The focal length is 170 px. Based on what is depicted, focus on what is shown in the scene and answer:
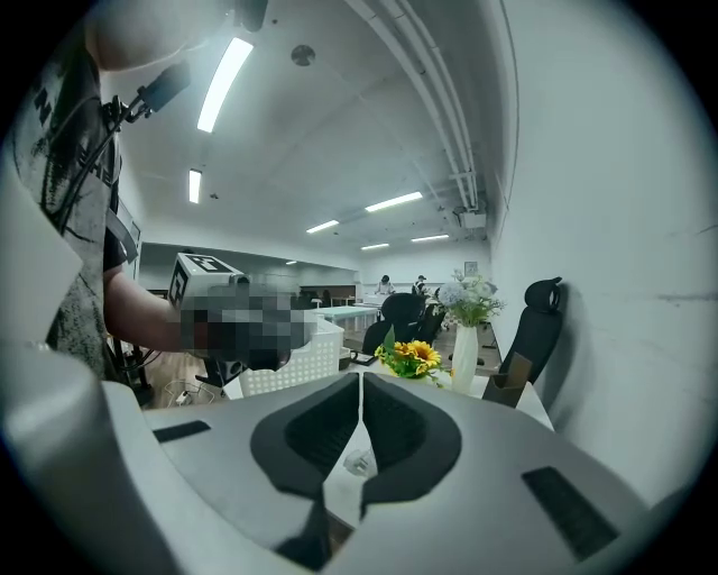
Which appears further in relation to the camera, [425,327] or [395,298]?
[425,327]

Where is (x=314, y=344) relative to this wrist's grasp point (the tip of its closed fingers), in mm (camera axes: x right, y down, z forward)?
(-95, 69, 256)

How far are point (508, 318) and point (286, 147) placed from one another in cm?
483.3

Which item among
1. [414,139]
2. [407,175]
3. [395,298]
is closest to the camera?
[395,298]

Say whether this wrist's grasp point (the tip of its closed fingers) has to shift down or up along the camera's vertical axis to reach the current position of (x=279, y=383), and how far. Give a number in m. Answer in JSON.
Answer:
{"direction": "down", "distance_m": 0.155}

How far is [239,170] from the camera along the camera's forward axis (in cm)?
285.1

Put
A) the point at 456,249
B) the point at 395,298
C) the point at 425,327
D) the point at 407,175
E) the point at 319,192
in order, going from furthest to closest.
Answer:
the point at 456,249 → the point at 319,192 → the point at 407,175 → the point at 425,327 → the point at 395,298

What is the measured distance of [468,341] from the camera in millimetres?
434

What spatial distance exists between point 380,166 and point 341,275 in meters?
4.602

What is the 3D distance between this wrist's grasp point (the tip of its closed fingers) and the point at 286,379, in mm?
313

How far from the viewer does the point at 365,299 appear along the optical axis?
4.522 meters

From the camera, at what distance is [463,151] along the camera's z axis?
1503mm

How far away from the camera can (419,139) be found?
7.275 ft

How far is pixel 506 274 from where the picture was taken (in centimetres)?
230.7

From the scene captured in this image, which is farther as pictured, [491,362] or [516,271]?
[491,362]

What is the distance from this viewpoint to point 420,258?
619.0 centimetres

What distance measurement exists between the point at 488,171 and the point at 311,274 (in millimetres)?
6036

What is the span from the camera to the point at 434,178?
3161 mm

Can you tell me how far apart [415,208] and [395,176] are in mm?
1409

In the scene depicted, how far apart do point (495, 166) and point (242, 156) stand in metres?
4.399

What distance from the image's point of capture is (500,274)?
294.4cm

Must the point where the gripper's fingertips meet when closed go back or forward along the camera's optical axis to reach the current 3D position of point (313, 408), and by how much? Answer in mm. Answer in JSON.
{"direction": "back", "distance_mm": 43}

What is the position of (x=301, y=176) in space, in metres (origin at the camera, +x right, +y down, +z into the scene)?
(-1.370, -2.606, 3.393)

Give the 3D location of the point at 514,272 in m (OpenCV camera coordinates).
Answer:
(1.964, -0.220, 1.726)

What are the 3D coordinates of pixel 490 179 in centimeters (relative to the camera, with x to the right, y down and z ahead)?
(223.7, -189.6, 218.3)

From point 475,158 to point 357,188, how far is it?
2692mm

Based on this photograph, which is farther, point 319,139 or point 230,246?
point 230,246
